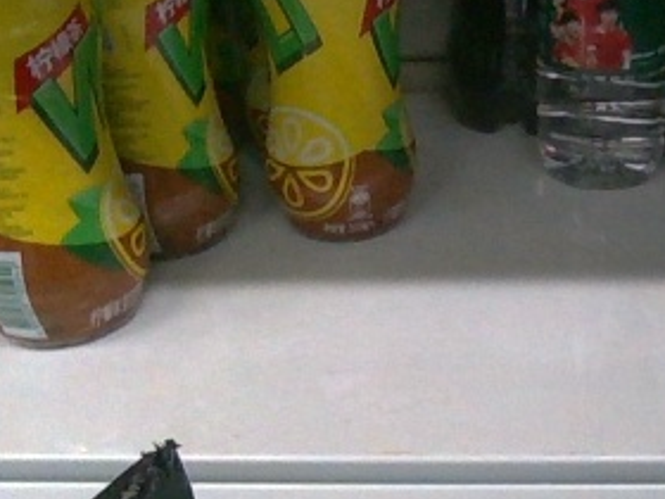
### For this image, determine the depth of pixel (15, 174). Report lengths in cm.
34 cm.

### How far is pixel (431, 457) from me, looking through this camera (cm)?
31 cm.

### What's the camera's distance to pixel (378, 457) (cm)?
31 cm.

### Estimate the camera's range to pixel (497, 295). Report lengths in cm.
39 cm.

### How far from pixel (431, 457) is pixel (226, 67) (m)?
0.21 m.

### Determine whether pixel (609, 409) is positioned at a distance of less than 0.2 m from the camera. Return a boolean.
False

